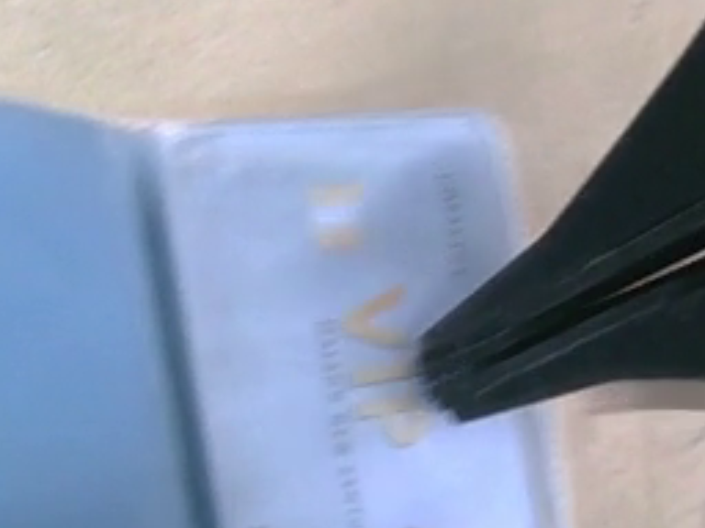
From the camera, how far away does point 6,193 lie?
0.521ft

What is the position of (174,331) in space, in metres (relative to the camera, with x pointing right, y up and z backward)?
(-0.026, -0.011, -0.185)

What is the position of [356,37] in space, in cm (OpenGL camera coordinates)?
(0.2, 4.2, -22.9)

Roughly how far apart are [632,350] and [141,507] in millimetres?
73

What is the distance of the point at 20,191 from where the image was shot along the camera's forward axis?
162 millimetres

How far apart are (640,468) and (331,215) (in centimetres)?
10.0

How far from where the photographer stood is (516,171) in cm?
24.5

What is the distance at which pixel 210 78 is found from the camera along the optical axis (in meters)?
0.212

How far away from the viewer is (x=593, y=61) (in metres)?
0.261

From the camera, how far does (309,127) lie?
20.0cm

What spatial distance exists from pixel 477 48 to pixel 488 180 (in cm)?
4.2

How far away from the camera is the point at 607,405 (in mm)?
249

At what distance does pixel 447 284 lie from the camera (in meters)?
0.206

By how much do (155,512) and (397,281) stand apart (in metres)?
0.056

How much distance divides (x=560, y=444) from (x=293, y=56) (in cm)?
9.3

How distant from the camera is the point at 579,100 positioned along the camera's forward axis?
0.258 meters

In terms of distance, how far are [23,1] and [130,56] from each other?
18 mm

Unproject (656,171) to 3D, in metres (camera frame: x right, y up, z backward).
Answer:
(0.036, 0.011, -0.139)
